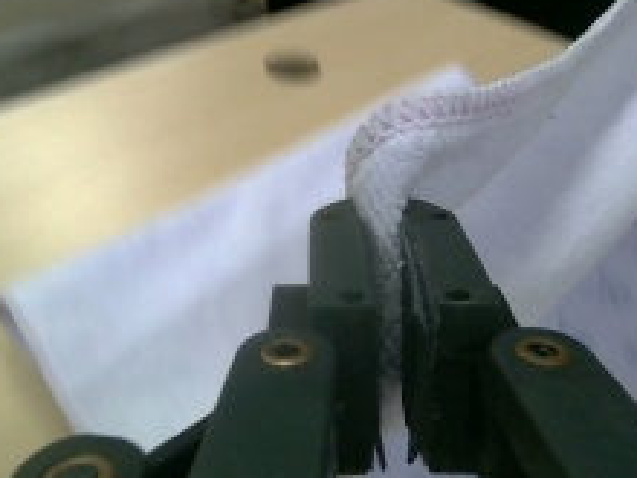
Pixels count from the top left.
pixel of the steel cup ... can't see any steel cup
distance the hemmed cloth at (x=606, y=140) to the surface at (x=621, y=314) ... 19.0 cm
